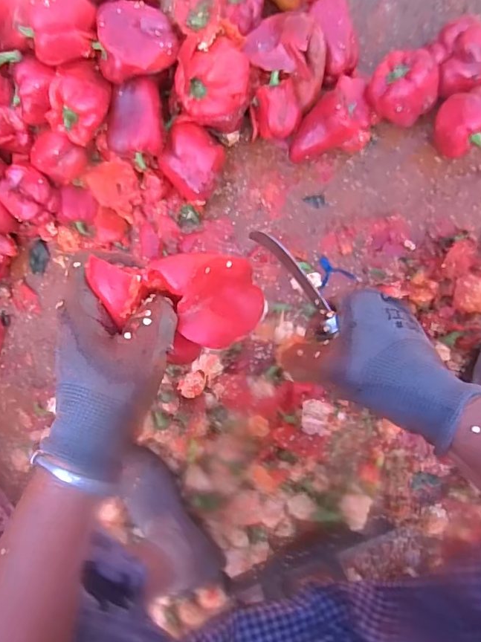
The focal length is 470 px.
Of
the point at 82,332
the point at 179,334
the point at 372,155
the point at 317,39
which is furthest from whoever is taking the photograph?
the point at 372,155

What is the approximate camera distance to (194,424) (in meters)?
0.688

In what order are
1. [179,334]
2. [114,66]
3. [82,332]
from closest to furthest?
[82,332]
[179,334]
[114,66]

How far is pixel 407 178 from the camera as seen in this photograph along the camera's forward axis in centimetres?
77.2

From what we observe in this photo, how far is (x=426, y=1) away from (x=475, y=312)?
485 mm

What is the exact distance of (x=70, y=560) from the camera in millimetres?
269

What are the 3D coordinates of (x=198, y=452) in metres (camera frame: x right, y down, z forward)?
(-0.069, 0.212, 0.720)

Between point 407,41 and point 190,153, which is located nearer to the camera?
point 190,153

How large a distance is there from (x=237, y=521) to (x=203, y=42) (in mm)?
661

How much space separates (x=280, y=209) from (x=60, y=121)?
13.45 inches

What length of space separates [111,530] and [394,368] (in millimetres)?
567

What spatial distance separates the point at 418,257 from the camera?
741 millimetres

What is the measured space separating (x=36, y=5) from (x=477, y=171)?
634mm

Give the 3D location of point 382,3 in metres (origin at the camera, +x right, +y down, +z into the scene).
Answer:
(0.211, -0.475, 0.814)

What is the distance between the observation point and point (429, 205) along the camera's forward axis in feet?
2.526

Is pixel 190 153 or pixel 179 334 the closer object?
pixel 179 334

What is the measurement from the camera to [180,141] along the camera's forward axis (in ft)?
2.350

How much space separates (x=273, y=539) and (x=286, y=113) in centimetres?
64.1

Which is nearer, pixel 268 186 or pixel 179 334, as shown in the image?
pixel 179 334

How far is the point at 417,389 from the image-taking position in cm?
29.8

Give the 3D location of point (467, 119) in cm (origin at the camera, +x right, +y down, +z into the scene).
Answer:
(30.3, -26.4, 70.7)

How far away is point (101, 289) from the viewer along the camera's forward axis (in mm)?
281

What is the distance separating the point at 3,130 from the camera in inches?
28.42
